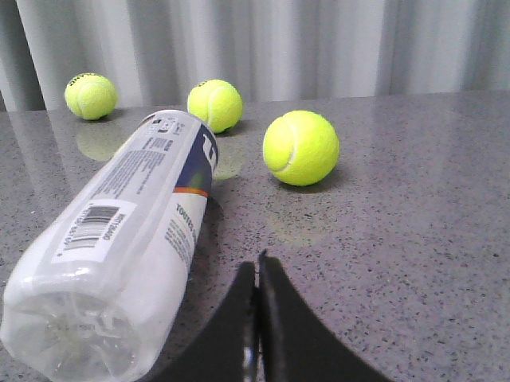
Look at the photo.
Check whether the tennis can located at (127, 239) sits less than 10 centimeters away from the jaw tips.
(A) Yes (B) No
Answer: A
